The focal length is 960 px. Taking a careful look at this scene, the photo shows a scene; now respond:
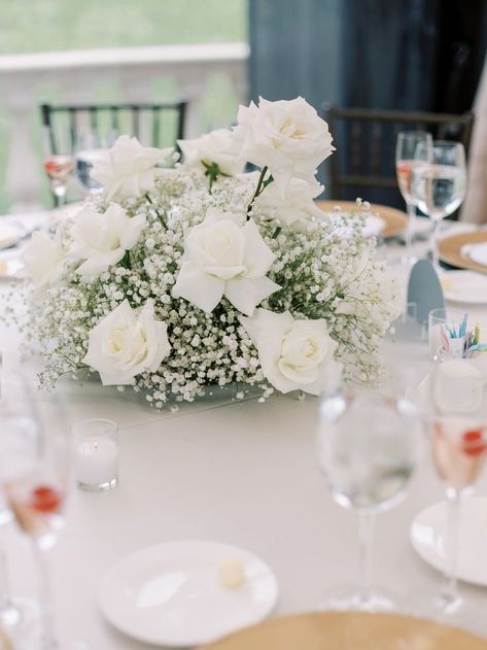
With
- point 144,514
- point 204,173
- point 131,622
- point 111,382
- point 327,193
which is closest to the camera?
point 131,622

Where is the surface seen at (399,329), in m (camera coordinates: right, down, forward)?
(0.26, 0.01, 1.59)

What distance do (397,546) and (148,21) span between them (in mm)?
3193

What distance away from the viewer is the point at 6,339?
61.4 inches

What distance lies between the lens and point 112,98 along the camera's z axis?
376cm

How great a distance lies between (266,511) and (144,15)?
3.09 metres

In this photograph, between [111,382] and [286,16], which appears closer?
[111,382]

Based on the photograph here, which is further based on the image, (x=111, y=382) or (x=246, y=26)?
(x=246, y=26)

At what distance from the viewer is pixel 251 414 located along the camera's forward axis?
1.29 metres

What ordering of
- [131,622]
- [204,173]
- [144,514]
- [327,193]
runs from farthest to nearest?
[327,193], [204,173], [144,514], [131,622]

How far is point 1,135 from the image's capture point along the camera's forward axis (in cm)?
360

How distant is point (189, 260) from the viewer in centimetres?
121

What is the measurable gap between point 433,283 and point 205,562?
792 mm

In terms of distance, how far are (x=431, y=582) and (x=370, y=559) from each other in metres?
0.06

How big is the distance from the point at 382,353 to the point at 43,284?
52 cm

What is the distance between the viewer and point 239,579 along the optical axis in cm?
88

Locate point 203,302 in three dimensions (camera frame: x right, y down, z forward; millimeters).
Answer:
(-50, -28, 1201)

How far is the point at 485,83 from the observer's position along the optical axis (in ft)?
10.8

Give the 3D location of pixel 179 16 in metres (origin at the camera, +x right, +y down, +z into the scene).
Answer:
(-0.25, -1.22, 3.82)

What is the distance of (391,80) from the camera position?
389 cm

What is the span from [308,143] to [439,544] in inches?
21.0

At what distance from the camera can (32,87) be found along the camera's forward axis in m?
3.62

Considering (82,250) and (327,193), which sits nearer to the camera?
(82,250)
